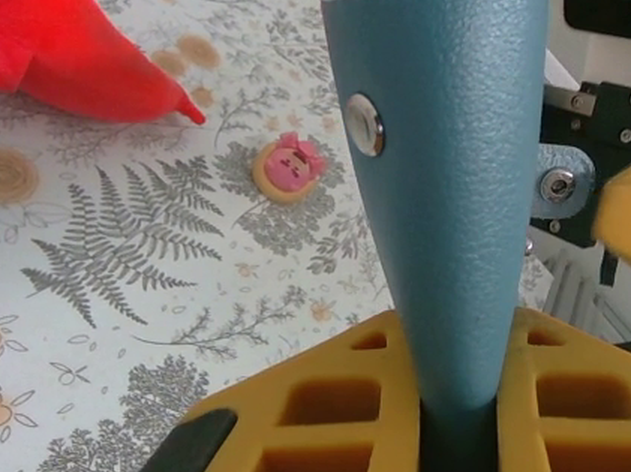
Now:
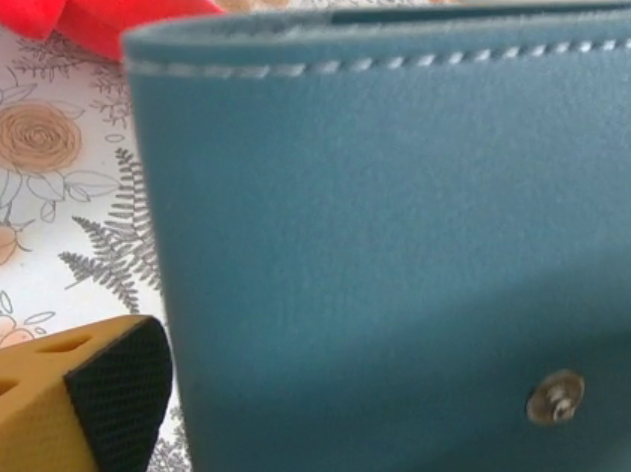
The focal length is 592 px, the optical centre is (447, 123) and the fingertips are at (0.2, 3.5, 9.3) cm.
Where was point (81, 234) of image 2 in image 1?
[40, 253]
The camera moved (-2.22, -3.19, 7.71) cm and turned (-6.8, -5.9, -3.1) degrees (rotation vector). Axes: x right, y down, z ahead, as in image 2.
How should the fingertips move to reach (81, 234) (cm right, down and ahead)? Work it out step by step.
Match in image 1: (40, 253)
Lens distortion: small
Without the rotation = (40, 253) rotated by (6.8, 5.9, 3.1) degrees = (126, 156)
Disparity in y = 156 - 234 = -78 px
Pixels from centre = 156 - 123 = 33 px
Depth = (focal length * move down - pixels from centre * move ahead) / disparity = (592 * (-3.19) - 33 * 7.71) / (-78) = (-1888.48 - 254.43) / (-78) = -2142.91 / (-78) = 27.5 cm
Right of the camera ≈ -17.3 cm
Down from the camera ≈ 5.2 cm
Offset = (right, down, depth) - fingertips = (-17.3, 5.2, 27.5) - (0.2, 3.5, 9.3) = (-17.5, 1.7, 18.2) cm
Would closing now pinch that exact spot? no
